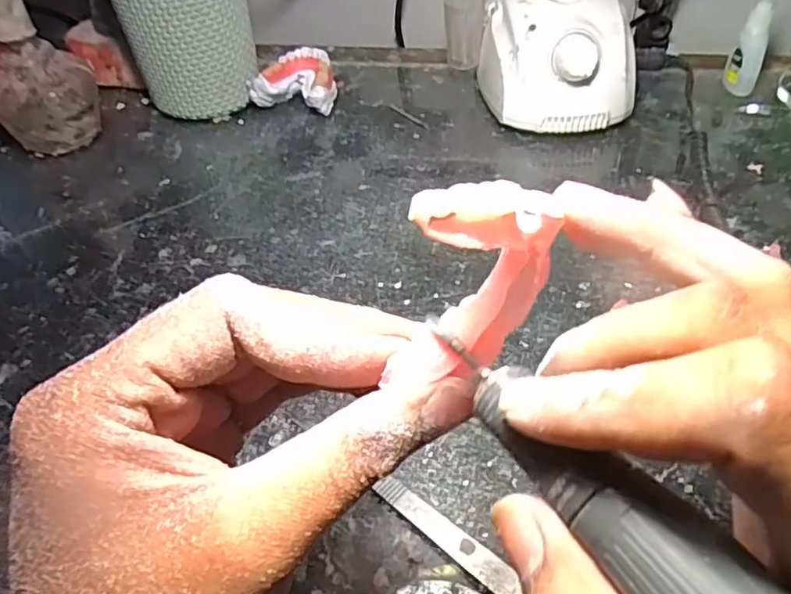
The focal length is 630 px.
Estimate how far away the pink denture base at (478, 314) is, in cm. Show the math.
Opposite edges: (467, 182), (467, 376)
Physical size ≈ 4.6 cm
Size in pixels = 376 − 182 = 194 px
Depth = focal length × physical size ÷ size in pixels = 630 × 4.6 ÷ 194 = 14.9 cm
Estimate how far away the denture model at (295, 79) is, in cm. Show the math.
Opposite edges: (249, 85), (336, 84)
Physical size ≈ 6.9 cm
Size in pixels = √((336 − 249)² + (85 − 84)²) = 87 px
Depth = focal length × physical size ÷ size in pixels = 630 × 6.9 ÷ 87 = 50.0 cm
